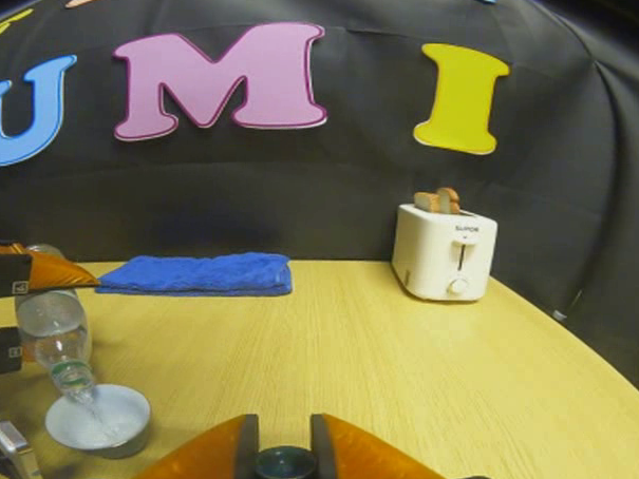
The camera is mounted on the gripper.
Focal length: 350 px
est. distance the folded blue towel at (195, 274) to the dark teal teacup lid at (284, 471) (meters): 0.52
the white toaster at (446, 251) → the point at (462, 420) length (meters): 0.29
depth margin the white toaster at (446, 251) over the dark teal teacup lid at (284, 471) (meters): 0.39
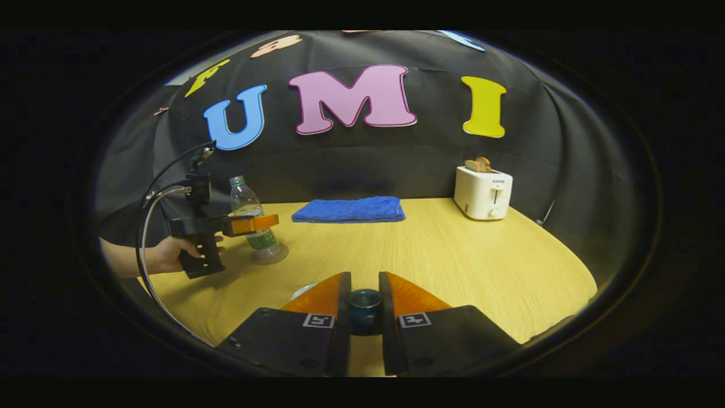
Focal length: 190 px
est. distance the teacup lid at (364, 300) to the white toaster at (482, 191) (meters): 0.46
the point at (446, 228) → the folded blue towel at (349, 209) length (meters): 0.31
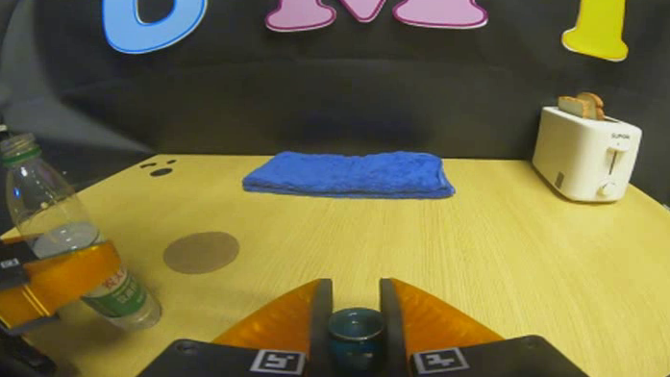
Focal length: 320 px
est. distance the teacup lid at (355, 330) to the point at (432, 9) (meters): 0.56
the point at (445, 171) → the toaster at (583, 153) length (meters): 0.28
